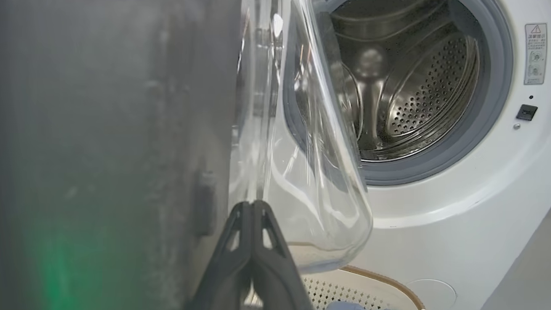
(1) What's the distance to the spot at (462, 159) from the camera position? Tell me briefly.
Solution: It's 18.4 inches away.
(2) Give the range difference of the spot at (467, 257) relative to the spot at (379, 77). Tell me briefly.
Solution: I'd say -7.6 inches.
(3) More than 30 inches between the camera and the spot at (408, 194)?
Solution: No
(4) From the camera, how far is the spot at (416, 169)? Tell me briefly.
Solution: It's 19.2 inches away.
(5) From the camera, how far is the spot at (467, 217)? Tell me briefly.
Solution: Maybe 19.2 inches.
